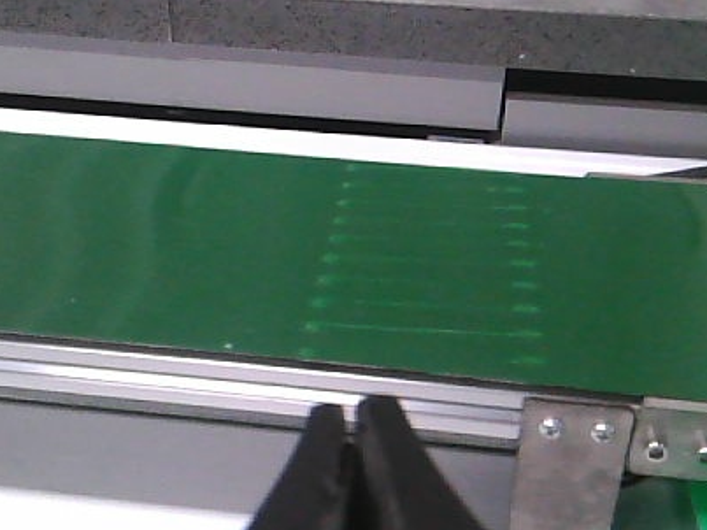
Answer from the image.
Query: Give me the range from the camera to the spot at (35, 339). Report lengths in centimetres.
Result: 29
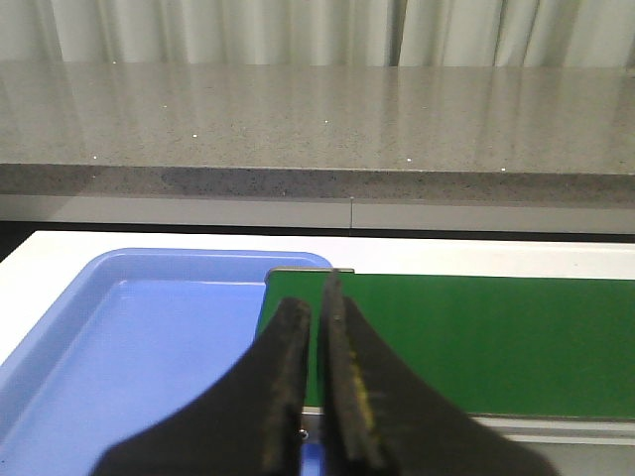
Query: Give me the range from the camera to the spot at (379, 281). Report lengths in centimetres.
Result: 43
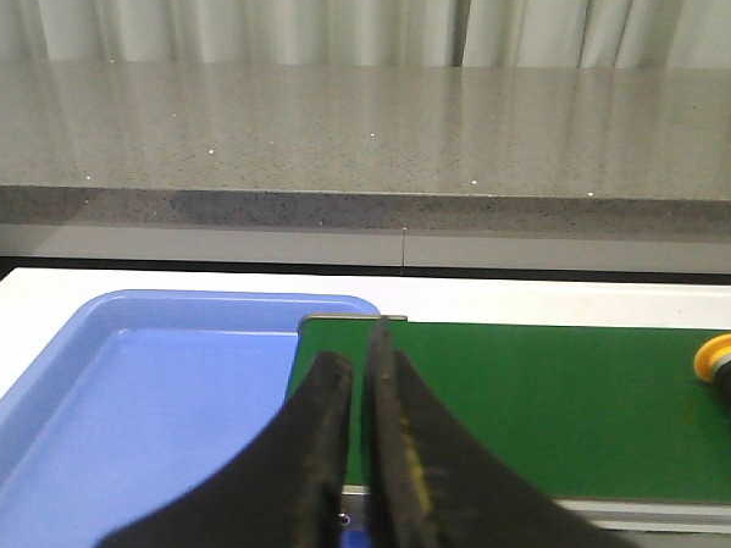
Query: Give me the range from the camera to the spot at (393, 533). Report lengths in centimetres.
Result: 7
